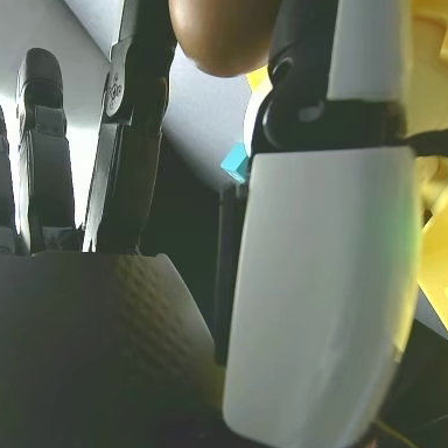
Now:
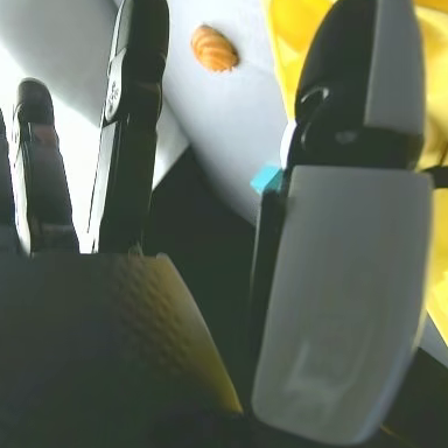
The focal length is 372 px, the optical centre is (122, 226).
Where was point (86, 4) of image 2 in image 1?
out of view
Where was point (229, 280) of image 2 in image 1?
[213, 263]
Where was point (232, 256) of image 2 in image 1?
[215, 236]
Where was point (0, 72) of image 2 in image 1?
out of view
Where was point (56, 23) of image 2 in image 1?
out of view
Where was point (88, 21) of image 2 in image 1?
out of view
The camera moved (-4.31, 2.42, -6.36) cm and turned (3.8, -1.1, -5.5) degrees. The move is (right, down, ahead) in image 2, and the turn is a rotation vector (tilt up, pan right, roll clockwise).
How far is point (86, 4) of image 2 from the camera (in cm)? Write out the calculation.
Same point in image 1: out of view, so can't triangulate
Depth by eye ~ 38.5 cm
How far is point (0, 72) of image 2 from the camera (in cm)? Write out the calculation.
Same point in image 1: out of view, so can't triangulate
Depth by eye ~ 37.6 cm
